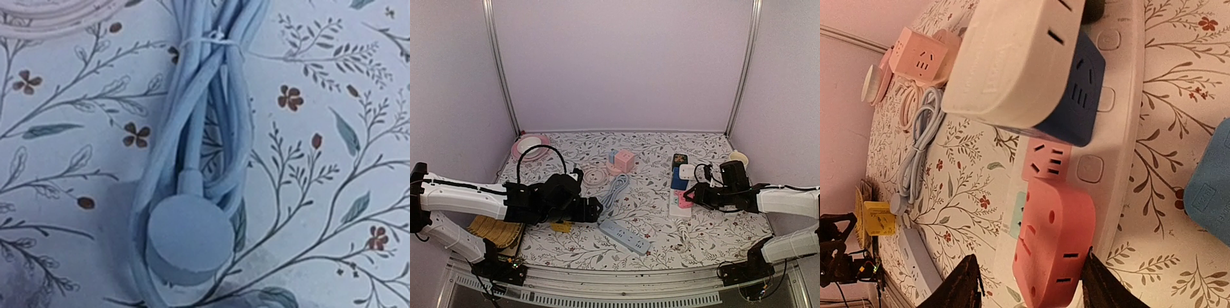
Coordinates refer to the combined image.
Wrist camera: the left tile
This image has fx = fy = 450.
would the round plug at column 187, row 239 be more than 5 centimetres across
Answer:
no
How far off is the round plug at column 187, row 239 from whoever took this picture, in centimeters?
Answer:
around 17.5 centimetres
